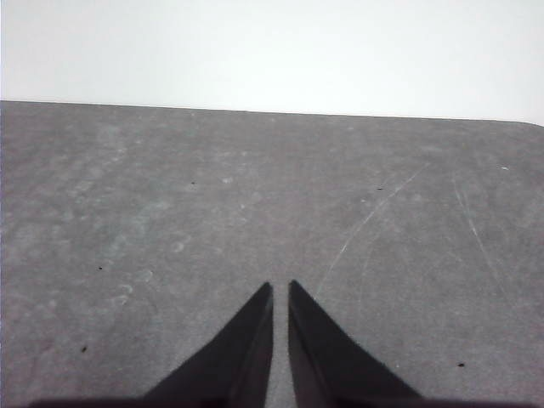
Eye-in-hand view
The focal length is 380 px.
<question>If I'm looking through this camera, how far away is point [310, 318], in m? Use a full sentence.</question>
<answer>In this image, the depth of point [310, 318] is roughly 0.095 metres.</answer>
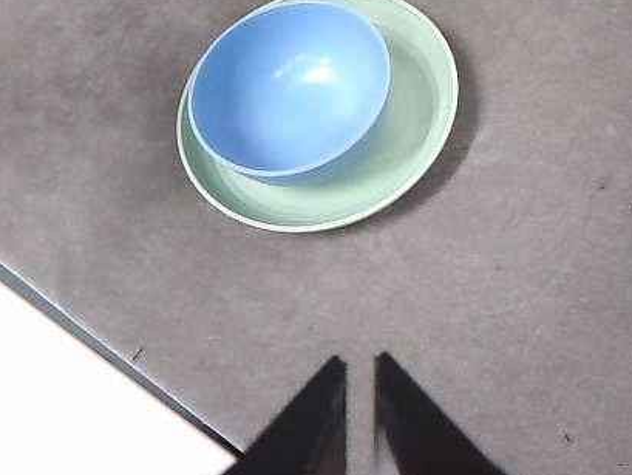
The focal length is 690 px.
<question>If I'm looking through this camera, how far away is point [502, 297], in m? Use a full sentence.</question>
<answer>In this image, the depth of point [502, 297] is roughly 0.412 metres.</answer>
